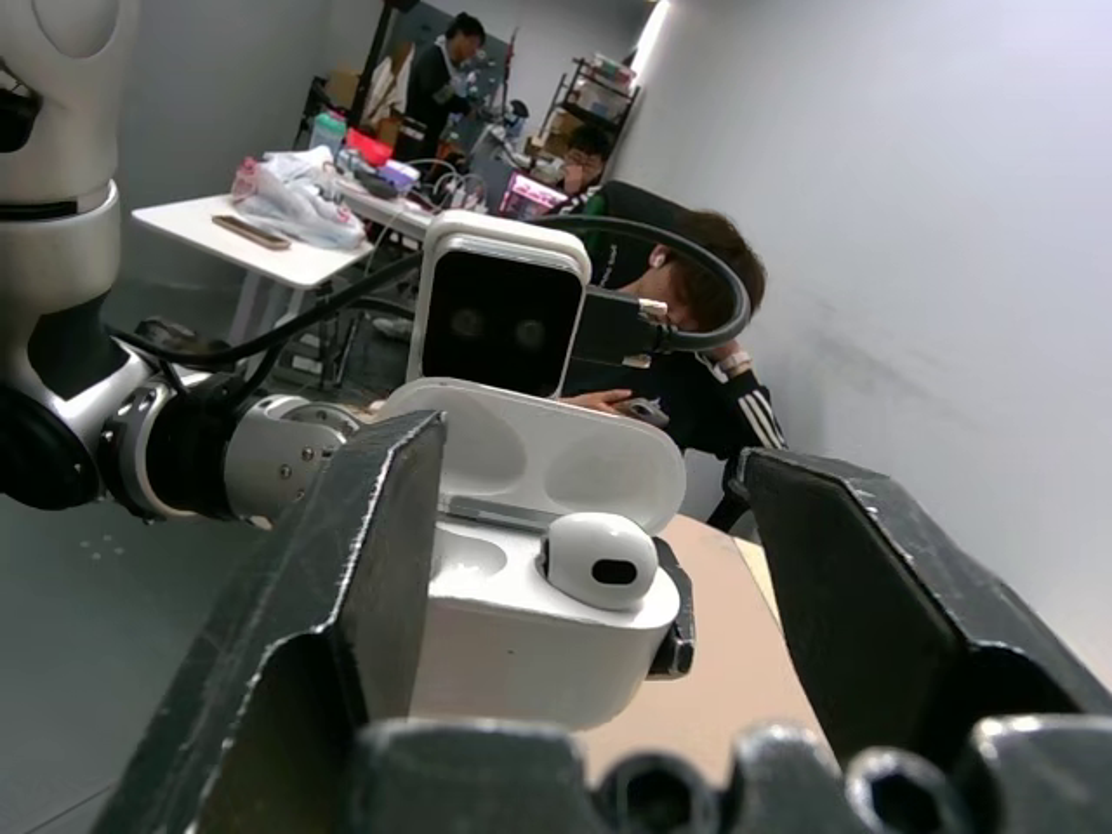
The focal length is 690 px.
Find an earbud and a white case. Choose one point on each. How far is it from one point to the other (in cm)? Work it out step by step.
Earbud: at (596, 555), depth ~ 12.5 cm
White case: at (515, 650), depth ~ 12.2 cm
Difference across the image ~ 2.2 cm
Depth difference = 12.5 - 12.2 = 0.3 cm
Total distance = sqrt(difference across the image**2 + depth difference**2) = sqrt(2.2**2 + 0.3**2) = 2.2 cm
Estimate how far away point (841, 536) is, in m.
0.074
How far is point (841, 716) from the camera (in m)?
0.075
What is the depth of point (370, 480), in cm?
7.1
